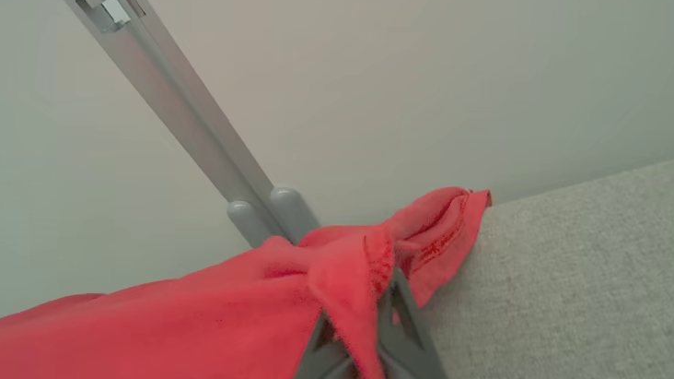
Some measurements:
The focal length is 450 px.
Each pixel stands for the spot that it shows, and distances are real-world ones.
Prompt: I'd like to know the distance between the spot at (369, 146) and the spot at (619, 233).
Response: about 34.1 centimeters

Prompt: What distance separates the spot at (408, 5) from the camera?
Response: about 42.6 centimeters

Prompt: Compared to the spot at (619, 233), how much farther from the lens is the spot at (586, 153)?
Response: about 29.4 centimeters

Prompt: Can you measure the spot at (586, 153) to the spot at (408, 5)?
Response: about 25.1 centimeters

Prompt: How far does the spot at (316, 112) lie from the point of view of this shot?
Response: about 50.2 centimeters

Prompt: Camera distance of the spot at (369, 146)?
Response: about 52.1 centimeters

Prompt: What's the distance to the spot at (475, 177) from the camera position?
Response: about 52.7 centimeters

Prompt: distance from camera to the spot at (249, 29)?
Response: about 45.7 centimeters

